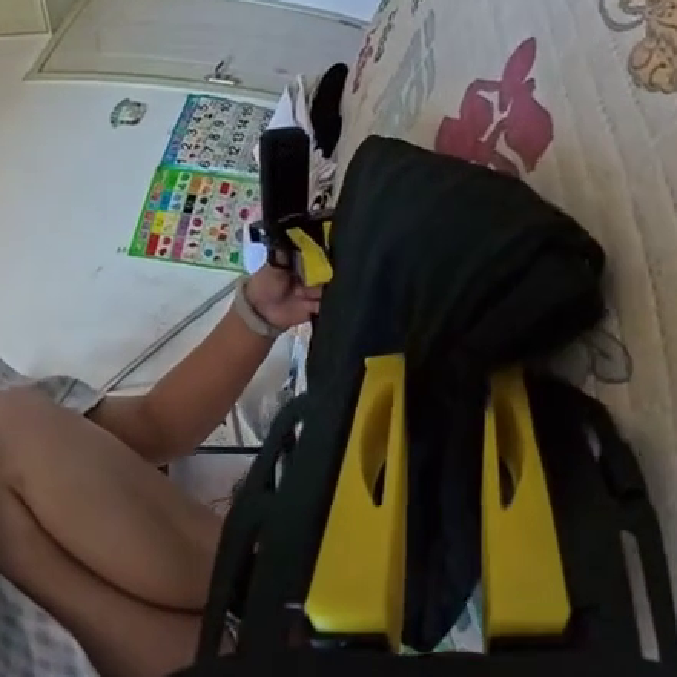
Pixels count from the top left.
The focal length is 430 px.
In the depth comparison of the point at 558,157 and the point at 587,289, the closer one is the point at 587,289.
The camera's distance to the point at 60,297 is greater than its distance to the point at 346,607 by 1664 mm.
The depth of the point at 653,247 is 90 mm.
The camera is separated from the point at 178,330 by 1792 mm.
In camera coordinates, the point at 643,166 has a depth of 94 mm.
